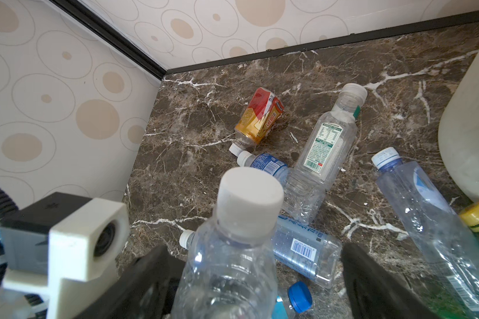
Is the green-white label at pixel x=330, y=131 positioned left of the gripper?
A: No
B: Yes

A

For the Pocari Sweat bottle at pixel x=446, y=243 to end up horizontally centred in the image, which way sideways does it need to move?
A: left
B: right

A

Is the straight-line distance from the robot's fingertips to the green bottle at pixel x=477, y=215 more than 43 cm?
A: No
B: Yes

A

